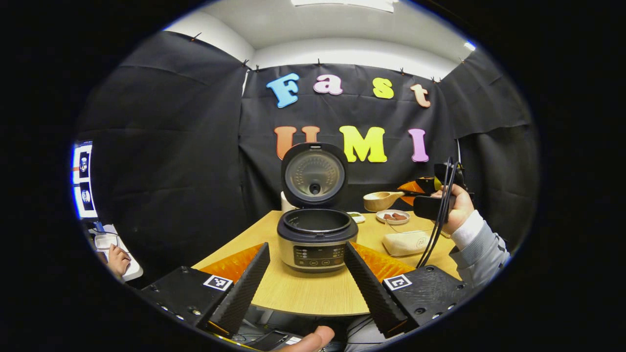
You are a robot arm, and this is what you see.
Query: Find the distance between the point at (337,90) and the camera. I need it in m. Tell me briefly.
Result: The camera is separated from the point at (337,90) by 1.030 meters.
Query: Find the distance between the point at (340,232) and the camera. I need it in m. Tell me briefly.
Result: The camera is separated from the point at (340,232) by 0.366 meters.
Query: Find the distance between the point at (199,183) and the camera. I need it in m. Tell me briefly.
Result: The camera is separated from the point at (199,183) by 0.732 meters.
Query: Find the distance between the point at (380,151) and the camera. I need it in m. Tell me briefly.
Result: The camera is separated from the point at (380,151) by 1.063 meters.
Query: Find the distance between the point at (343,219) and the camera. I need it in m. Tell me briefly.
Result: The camera is separated from the point at (343,219) by 0.471 meters.
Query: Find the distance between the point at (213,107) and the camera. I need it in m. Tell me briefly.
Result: The camera is separated from the point at (213,107) by 0.762 meters.
